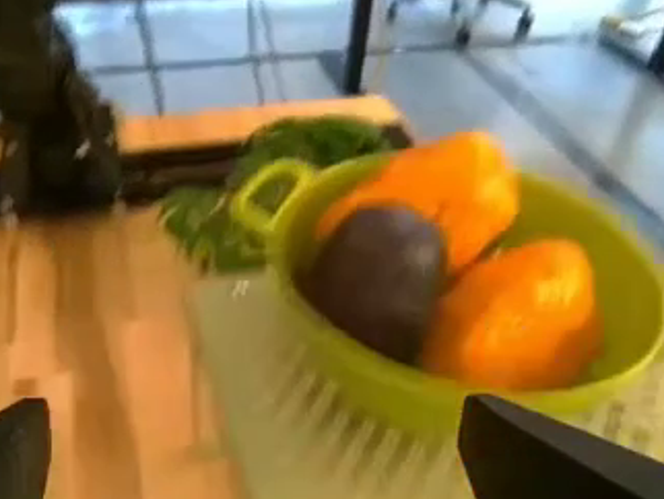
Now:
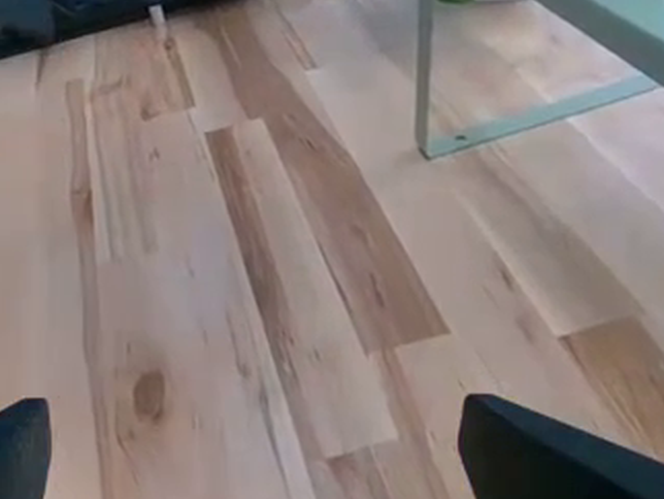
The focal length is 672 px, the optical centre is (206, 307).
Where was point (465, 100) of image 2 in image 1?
hidden
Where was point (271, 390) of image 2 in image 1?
out of view
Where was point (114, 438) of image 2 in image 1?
out of view
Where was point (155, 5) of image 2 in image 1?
[9, 213]
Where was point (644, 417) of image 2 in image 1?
out of view
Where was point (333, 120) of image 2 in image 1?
[131, 392]
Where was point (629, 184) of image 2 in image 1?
out of view
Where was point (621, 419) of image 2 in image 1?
out of view
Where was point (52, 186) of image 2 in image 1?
out of view
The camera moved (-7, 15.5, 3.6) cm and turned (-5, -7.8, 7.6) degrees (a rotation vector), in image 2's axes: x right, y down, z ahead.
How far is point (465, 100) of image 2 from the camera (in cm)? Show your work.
Same point in image 1: hidden, so can't triangulate
Depth by eye ≈ 45.8 cm
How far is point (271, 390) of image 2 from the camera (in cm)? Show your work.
Same point in image 1: out of view, so can't triangulate
Depth by eye ≈ 33.3 cm
